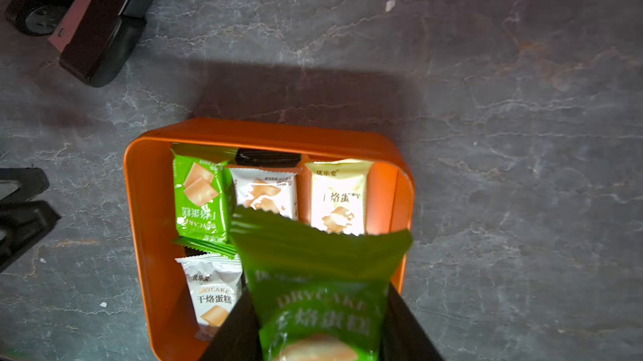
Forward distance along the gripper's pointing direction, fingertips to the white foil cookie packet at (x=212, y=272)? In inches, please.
3.4
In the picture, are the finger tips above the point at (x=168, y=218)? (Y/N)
N
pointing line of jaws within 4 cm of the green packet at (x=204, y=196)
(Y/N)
N
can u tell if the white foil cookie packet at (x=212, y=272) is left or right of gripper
left
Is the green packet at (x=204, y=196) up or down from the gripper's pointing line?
down
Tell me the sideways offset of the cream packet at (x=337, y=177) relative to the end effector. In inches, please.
0.6 right
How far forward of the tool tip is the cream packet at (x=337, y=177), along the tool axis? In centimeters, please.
10.1
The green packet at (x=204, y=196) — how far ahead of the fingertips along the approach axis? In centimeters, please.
9.5
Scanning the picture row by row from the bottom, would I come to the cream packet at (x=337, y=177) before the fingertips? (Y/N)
N
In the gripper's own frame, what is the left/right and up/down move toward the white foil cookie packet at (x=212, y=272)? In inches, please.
3.5 left, then 3.7 down
